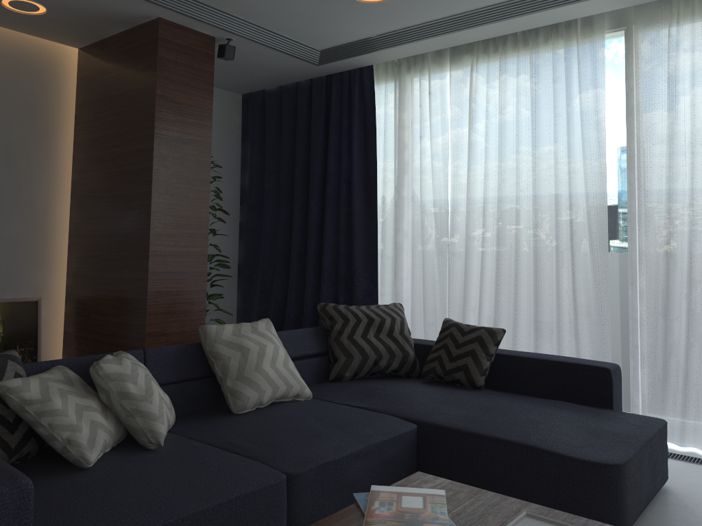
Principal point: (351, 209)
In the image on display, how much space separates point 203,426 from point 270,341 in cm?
56

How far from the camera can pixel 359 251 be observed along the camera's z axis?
4.80m

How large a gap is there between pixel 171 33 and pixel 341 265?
216 centimetres

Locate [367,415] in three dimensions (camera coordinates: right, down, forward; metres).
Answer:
(0.08, 0.95, 2.78)

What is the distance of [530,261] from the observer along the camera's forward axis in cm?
404

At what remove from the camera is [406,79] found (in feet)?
15.6

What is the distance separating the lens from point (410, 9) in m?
3.73

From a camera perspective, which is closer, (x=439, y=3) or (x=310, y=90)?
(x=439, y=3)

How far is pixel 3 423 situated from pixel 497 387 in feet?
8.00

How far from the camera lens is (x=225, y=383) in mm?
2742

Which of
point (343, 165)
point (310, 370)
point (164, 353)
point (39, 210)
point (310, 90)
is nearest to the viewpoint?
point (164, 353)

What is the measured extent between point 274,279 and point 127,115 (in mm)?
1993

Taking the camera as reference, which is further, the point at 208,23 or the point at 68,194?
the point at 68,194

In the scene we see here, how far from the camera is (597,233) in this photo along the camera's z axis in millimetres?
3753

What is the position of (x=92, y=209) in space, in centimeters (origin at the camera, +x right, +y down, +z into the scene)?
(-181, 0, 425)

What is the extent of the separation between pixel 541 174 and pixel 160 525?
3.12 metres

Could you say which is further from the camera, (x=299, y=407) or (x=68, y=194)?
(x=68, y=194)

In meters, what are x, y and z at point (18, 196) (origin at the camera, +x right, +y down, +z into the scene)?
(-2.36, -0.09, 4.30)

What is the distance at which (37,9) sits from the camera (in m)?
3.81

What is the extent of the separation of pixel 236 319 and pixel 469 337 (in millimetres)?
2837

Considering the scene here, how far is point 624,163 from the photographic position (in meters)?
3.78

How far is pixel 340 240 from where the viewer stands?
492 centimetres

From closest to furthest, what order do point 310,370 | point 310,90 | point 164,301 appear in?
point 310,370
point 164,301
point 310,90
